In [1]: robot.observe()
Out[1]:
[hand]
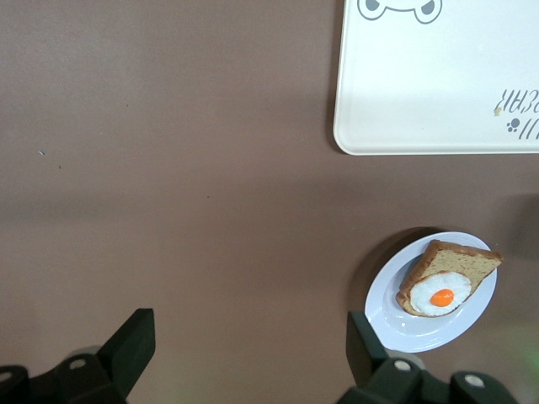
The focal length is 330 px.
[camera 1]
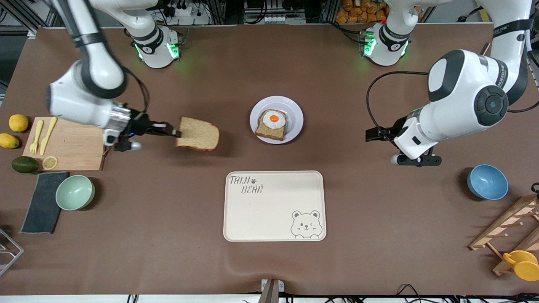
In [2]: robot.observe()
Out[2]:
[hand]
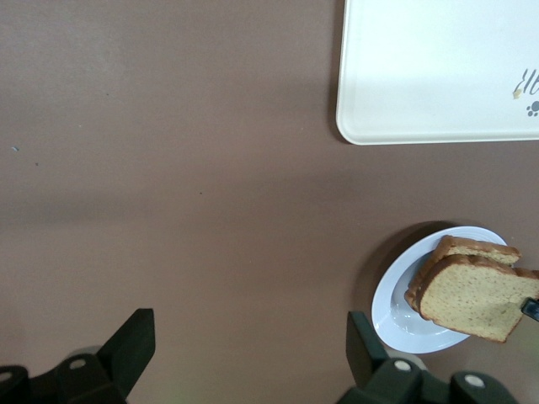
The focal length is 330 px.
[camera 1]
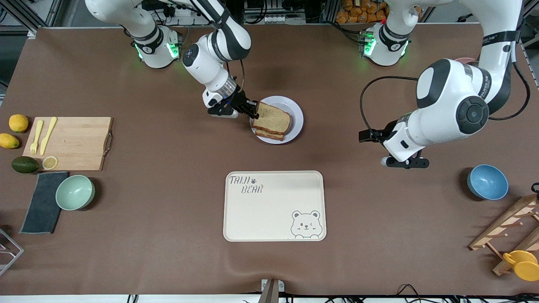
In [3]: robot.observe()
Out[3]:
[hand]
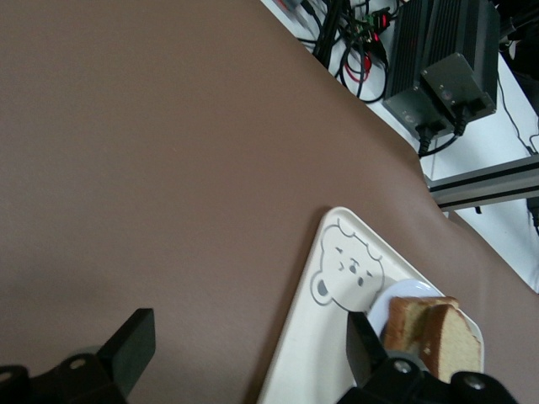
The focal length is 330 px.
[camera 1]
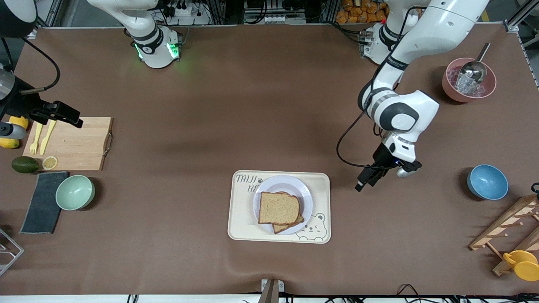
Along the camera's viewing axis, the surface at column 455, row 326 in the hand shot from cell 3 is 339 mm out.
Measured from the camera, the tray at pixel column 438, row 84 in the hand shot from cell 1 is 412 mm away.
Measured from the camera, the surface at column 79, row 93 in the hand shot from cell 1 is 346 mm away.
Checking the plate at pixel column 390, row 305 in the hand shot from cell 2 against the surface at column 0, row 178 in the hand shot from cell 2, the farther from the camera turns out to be the plate at pixel column 390, row 305 in the hand shot from cell 2.
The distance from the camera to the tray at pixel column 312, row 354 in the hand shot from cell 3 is 316 mm.
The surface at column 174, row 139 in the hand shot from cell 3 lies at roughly 278 mm from the camera.
